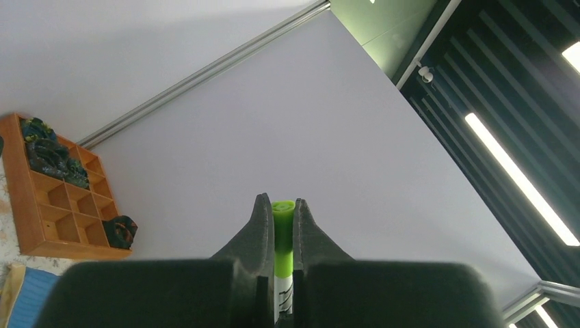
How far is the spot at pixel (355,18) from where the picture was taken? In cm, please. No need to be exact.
149 cm.
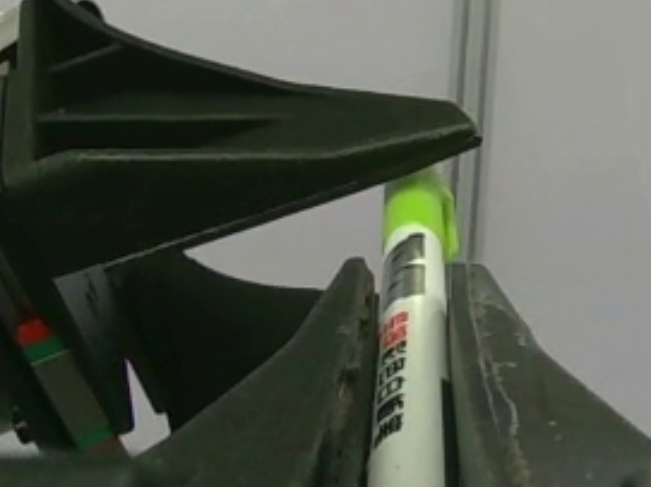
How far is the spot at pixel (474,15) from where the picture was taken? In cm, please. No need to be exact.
94 cm.
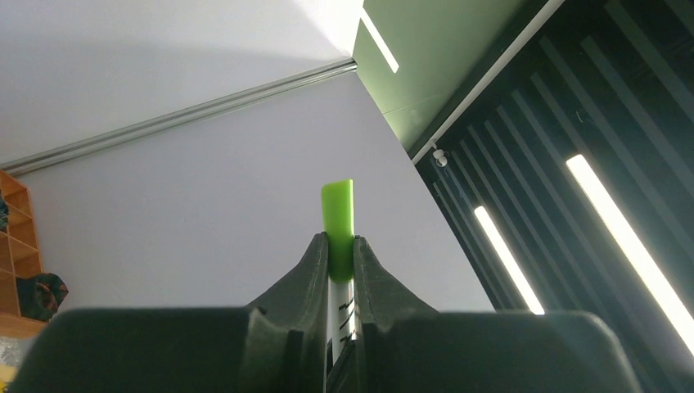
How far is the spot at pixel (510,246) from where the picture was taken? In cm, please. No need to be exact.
241 cm.
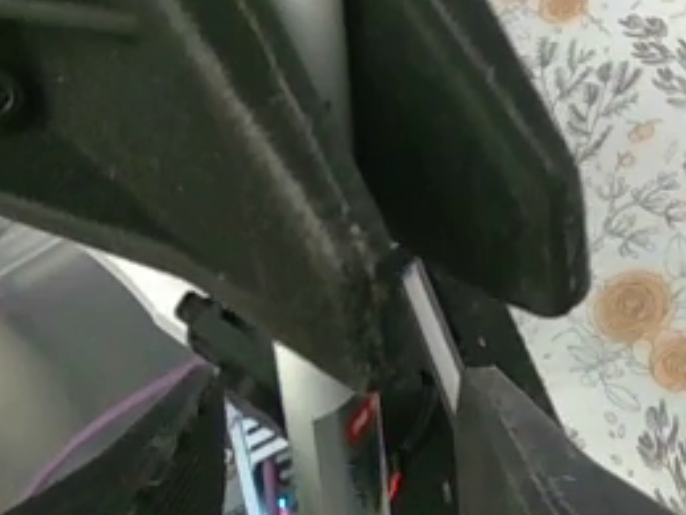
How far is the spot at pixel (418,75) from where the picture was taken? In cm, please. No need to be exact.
9 cm.
